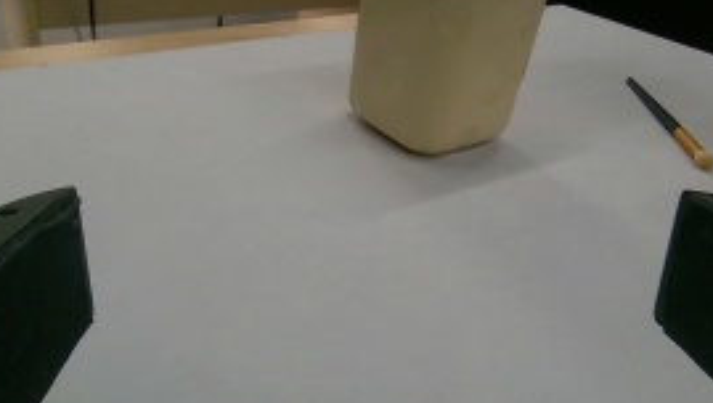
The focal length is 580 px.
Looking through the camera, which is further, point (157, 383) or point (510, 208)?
point (510, 208)

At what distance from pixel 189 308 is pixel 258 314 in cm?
2.7

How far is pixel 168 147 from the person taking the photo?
0.321 m

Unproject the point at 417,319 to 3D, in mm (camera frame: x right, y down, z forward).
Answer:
(24, 47, 232)

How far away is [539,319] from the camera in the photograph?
0.795 ft

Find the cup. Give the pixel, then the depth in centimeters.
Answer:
(446,35), 29.9 centimeters

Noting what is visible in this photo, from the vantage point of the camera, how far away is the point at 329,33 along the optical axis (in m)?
0.527

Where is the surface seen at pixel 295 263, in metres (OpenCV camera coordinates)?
(-0.027, 0.027, 0.251)

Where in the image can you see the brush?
[669, 123]

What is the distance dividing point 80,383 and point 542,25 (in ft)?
1.907

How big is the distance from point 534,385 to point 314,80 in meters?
0.281

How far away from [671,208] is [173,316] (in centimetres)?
27.5

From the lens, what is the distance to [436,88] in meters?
0.316

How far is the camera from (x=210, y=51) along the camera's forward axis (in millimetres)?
454

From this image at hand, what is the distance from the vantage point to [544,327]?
0.783 feet

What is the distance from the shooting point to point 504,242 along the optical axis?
0.934 feet

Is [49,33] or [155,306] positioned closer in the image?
[155,306]

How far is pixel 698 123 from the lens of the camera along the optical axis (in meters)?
0.444

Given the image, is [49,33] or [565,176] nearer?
[565,176]
